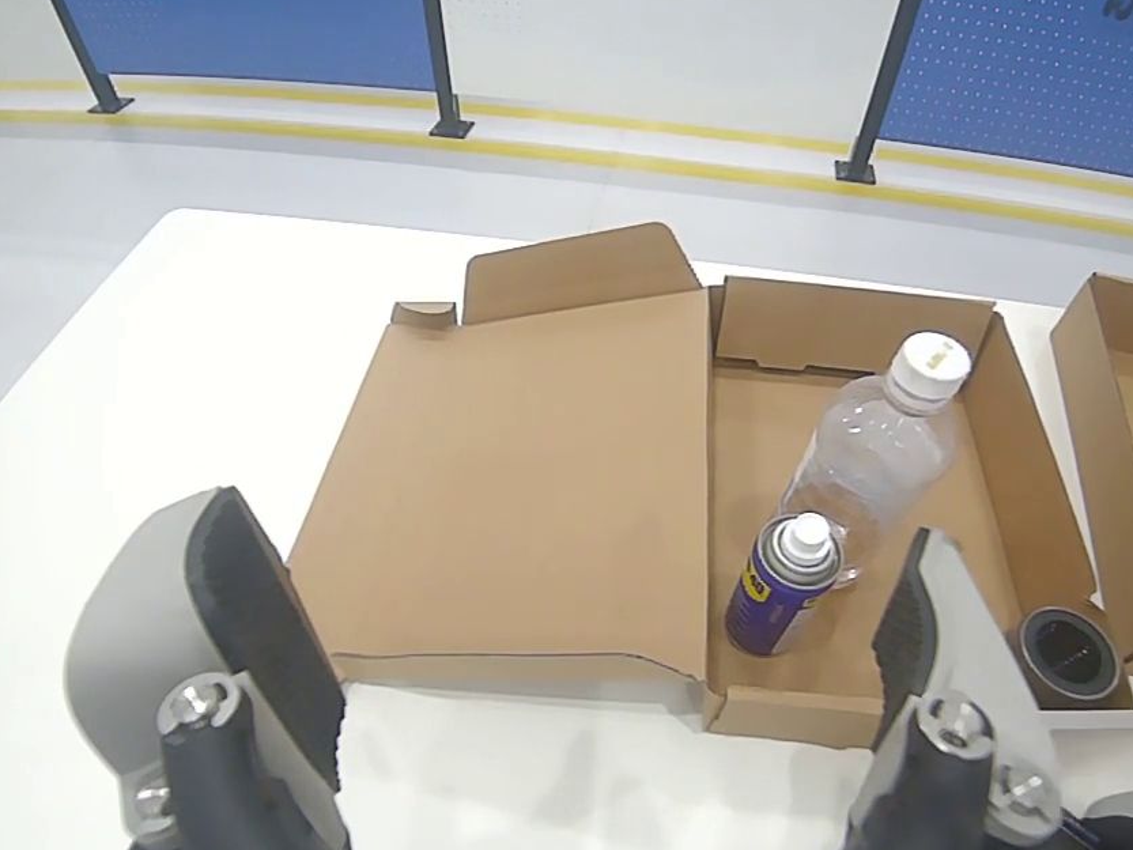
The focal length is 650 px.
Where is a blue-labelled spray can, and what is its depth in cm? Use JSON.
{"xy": [793, 561], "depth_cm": 31.9}
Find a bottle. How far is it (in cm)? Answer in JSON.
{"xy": [884, 441], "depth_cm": 31.4}
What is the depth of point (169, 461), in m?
0.481
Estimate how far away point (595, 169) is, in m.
2.261
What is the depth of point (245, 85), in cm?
246.5
